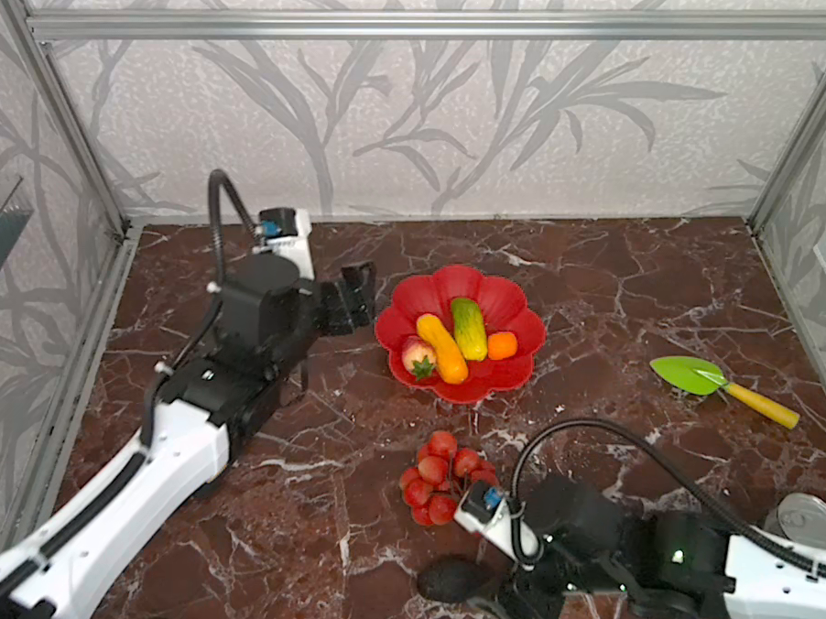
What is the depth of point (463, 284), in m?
1.11
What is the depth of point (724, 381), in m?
1.00
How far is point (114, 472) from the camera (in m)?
0.50
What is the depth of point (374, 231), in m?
1.23
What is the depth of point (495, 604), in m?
0.66
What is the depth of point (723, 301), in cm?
113.3
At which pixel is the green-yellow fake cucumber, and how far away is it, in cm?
(468, 319), 104.4 cm
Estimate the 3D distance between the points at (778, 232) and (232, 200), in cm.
104.0
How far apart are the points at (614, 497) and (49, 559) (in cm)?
70.6
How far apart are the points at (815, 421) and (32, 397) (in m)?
1.17
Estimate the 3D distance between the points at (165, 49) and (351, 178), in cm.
36.7
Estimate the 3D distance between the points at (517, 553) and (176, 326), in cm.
68.1
